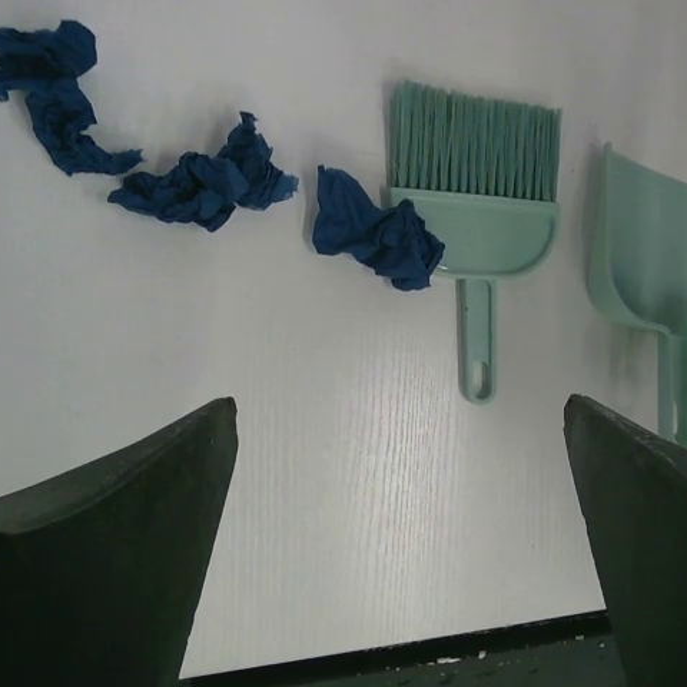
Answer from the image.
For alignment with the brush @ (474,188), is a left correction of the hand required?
no
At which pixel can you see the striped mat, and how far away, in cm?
I don't see the striped mat anywhere in the frame.
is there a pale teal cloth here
no
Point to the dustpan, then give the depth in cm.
(670,264), 41.6 centimetres
